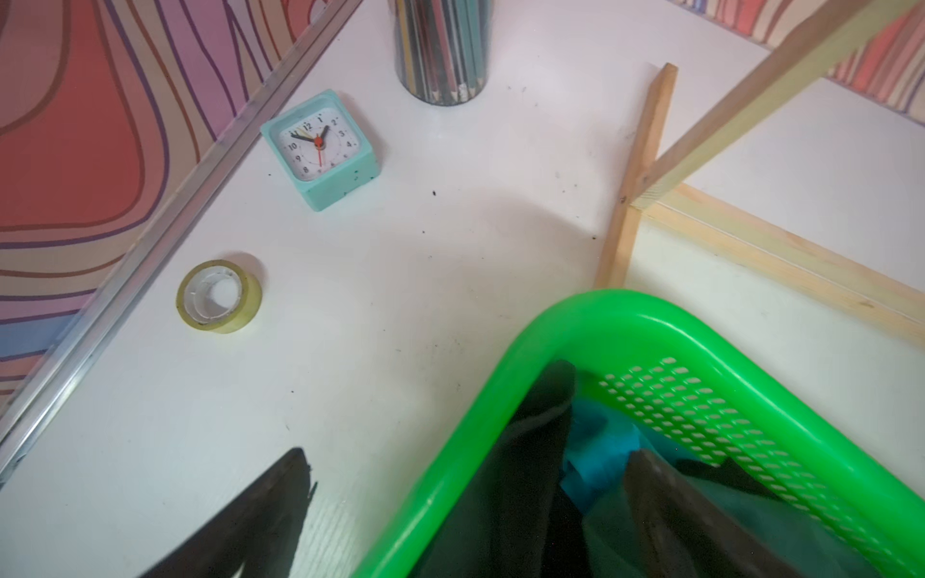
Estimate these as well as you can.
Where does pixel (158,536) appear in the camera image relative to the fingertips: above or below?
below

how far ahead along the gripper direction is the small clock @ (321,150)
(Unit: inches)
7.3

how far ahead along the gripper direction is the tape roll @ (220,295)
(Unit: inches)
5.2

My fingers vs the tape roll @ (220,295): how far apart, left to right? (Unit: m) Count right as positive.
-0.167

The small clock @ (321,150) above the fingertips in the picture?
yes

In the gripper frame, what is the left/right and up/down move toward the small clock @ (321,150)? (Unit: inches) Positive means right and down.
[-4.0, -2.5]

